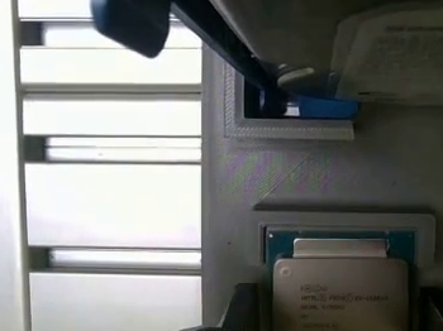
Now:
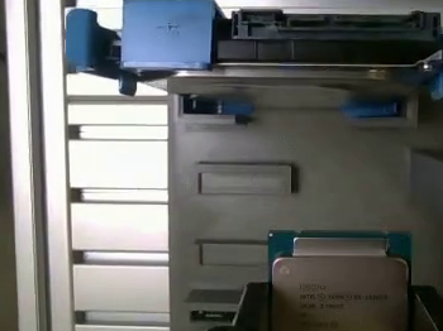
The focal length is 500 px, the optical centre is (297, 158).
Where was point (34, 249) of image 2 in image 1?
out of view
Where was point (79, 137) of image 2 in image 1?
[43, 157]
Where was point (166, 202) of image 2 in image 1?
[197, 272]
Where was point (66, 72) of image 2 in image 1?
[20, 44]
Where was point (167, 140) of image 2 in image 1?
[200, 165]
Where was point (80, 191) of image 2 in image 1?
[46, 251]
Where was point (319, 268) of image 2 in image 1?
moved
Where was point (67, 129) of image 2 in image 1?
[23, 144]
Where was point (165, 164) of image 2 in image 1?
[195, 207]
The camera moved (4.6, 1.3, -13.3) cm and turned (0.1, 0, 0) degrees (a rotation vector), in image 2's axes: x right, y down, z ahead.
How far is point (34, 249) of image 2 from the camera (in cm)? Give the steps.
In image 1: out of view, so can't triangulate
Depth by eye ≈ 31.2 cm
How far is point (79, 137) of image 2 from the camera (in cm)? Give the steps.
In image 1: (43, 157)
Lens distortion: small
Corrected for the turn = (43, 157) rotated by (-0.1, 0, 0) degrees = (43, 158)
Parallax in x = 43 - 79 = -36 px
Pixels from centre = 43 - 297 = -254 px
Depth = (focal length × move right - pixels from centre × move ahead) / parallax = (500 × 4.6 - (-254) × (-13.3)) / (-36) = (2300 - 3378.2) / (-36) = -1078.2 / (-36) = 30.0 cm
